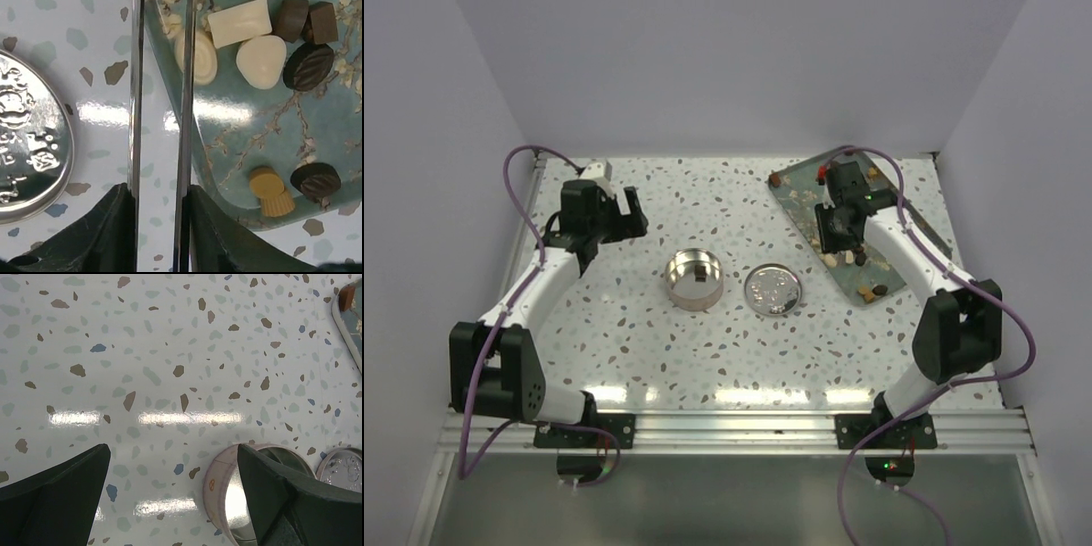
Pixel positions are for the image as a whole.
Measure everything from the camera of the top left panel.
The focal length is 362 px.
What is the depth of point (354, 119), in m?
0.266
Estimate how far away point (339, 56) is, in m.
0.246
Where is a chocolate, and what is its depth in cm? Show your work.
Location: (264, 25)
Endpoints: (211, 31), (268, 14)
Span in the image = sqrt((268 - 211)**2 + (31 - 14)**2) = 59 px
Actual span ~ 3.6 cm
Distance from the camera = focal length * actual span / span in the image = 362 * 3.6 / 59 = 22.1 cm
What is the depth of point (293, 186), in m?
0.283
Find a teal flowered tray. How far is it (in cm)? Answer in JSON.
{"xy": [356, 135], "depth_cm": 27.1}
